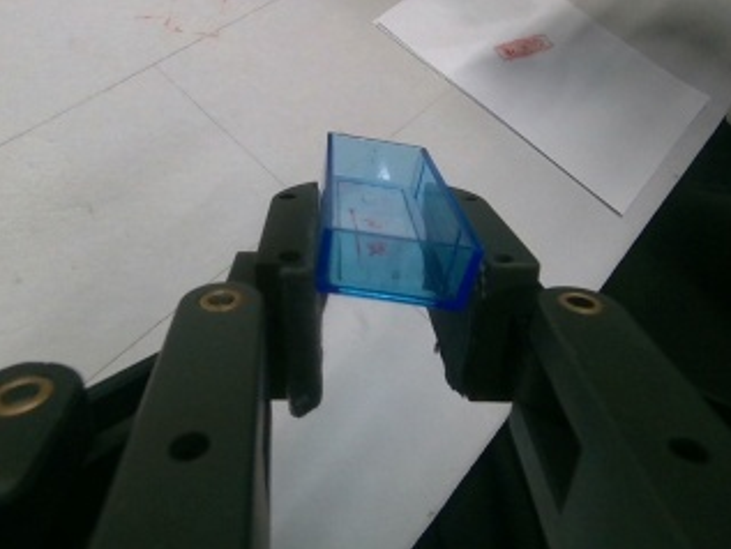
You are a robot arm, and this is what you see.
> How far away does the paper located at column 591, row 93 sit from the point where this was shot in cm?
26.1 centimetres.
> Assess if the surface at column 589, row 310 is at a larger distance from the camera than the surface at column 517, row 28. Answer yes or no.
No.
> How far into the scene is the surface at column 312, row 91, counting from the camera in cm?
22.1 centimetres.
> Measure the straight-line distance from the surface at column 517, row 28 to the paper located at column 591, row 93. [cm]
5.2 centimetres.
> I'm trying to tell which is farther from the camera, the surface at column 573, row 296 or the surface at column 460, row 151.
The surface at column 460, row 151.
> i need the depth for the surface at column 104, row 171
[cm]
18.2 centimetres.
